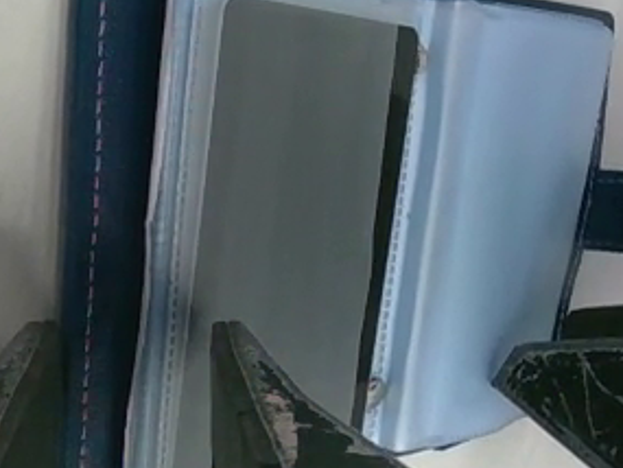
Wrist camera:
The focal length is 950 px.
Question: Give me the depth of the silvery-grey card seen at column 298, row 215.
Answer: The camera is 6.9 inches from the silvery-grey card seen at column 298, row 215.

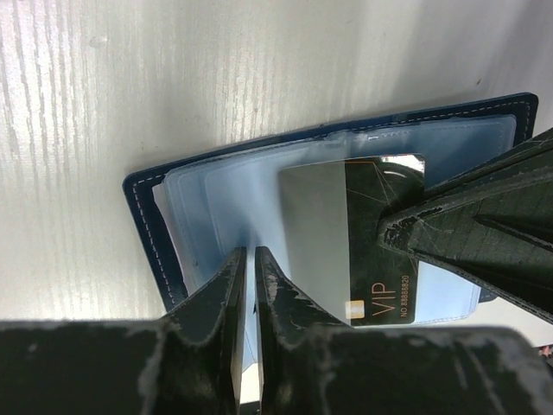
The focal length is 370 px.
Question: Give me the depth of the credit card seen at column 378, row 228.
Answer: The camera is 5.8 inches from the credit card seen at column 378, row 228.

